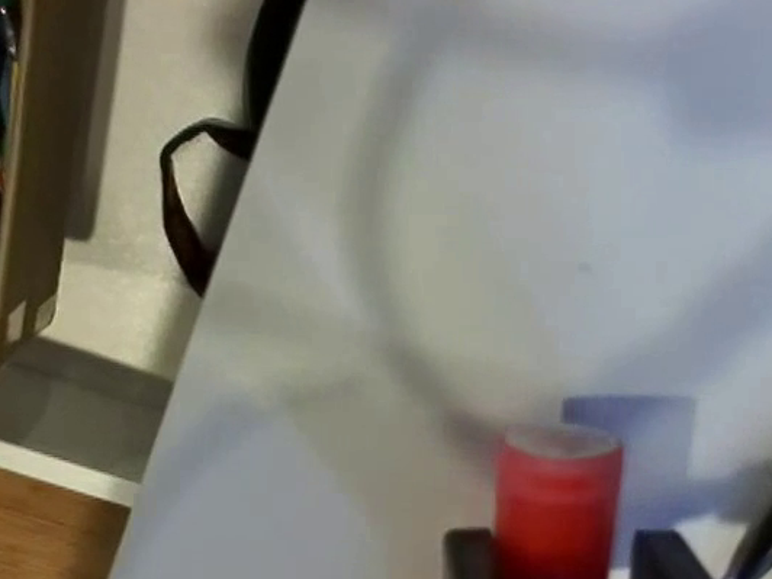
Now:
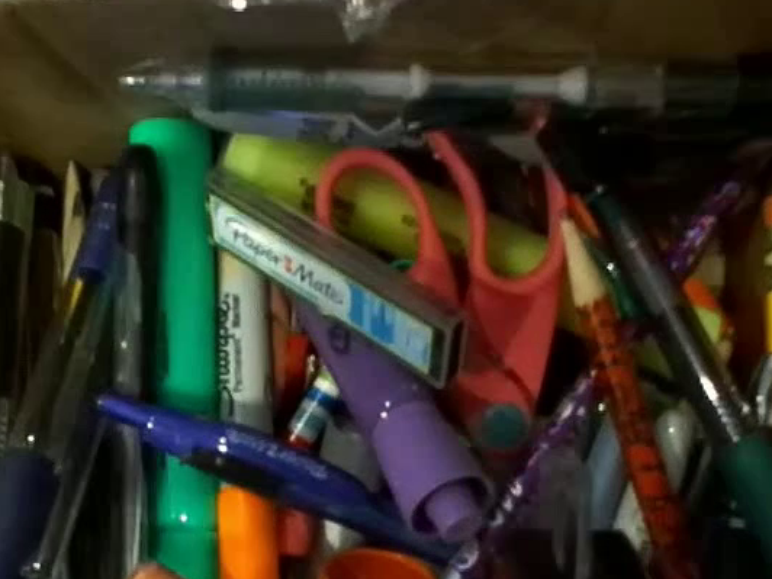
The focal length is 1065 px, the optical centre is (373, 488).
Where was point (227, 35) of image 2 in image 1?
out of view
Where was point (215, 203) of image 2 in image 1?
out of view
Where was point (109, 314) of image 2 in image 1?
out of view
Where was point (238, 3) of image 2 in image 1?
out of view
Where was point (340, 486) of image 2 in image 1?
out of view
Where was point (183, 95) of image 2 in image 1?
out of view
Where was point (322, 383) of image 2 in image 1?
out of view
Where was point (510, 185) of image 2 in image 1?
out of view
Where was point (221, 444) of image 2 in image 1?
out of view
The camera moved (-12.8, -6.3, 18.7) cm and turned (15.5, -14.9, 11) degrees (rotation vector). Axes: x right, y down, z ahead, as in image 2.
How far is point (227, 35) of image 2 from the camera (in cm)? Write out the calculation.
Match in image 1: out of view, so can't triangulate
Estimated depth ~ 19.6 cm
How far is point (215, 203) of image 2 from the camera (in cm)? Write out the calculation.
Match in image 1: out of view, so can't triangulate
Estimated depth ~ 23.0 cm
